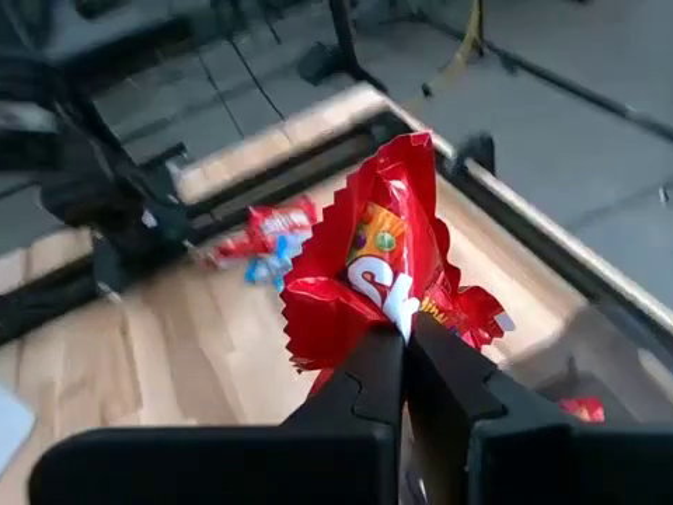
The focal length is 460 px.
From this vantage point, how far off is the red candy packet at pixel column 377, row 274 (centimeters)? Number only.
10.0
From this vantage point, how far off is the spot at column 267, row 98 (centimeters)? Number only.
257.9
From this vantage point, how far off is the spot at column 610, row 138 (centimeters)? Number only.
174.4
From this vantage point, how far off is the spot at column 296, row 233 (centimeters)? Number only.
54.4
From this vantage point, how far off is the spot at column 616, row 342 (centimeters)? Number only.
30.9
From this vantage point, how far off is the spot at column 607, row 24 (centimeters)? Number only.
229.3
